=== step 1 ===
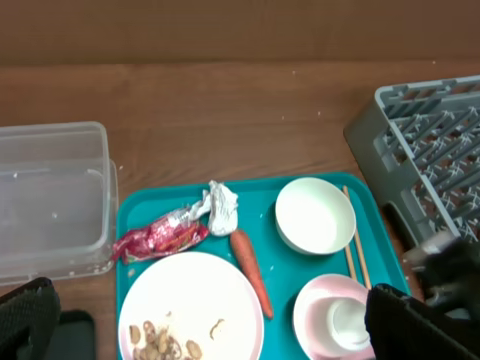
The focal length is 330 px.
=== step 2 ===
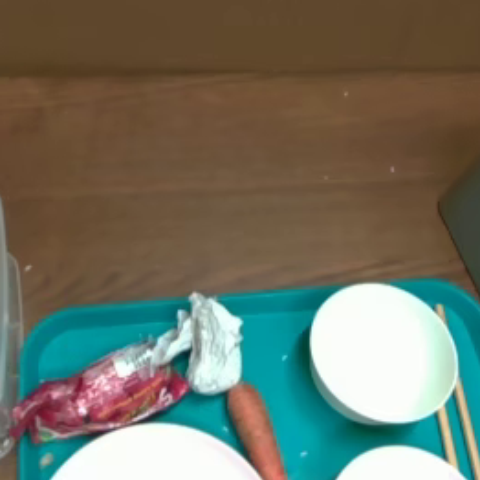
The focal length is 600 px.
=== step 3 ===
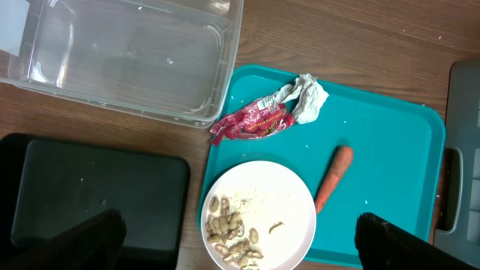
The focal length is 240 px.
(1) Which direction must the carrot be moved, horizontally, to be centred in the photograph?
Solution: left
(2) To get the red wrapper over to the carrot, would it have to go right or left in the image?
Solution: right
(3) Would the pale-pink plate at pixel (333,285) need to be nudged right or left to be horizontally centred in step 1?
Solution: left
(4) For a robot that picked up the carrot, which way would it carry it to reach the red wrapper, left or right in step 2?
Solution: left
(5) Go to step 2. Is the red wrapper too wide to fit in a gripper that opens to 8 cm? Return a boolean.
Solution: false
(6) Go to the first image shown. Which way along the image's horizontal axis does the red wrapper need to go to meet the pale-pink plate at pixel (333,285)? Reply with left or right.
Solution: right
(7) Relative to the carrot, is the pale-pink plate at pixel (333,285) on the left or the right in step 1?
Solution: right
